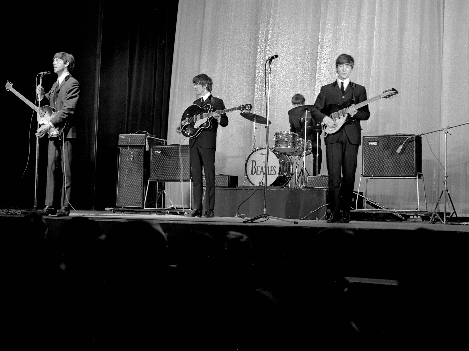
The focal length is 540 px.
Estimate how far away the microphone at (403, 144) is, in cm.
617.2
